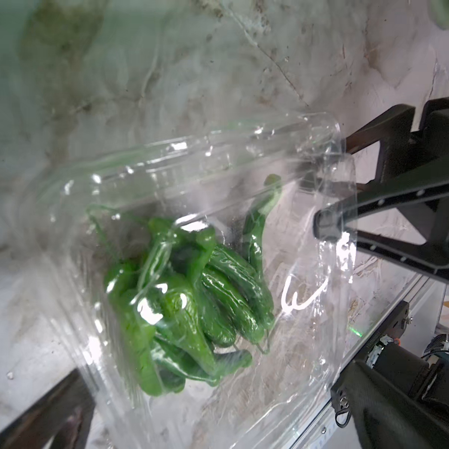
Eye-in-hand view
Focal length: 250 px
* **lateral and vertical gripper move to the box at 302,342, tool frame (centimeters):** 9 to the right; 13 down
